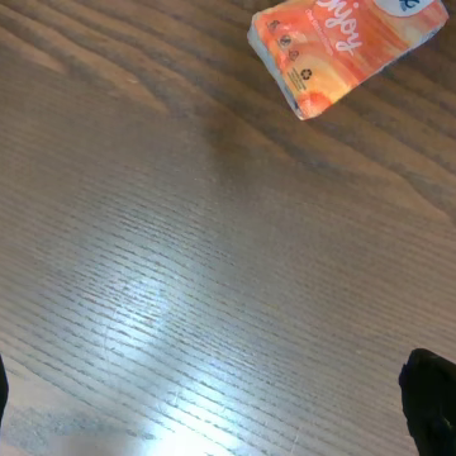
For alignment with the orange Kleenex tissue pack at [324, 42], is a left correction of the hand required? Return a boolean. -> false
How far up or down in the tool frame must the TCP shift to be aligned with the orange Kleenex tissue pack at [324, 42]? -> 0.066 m up
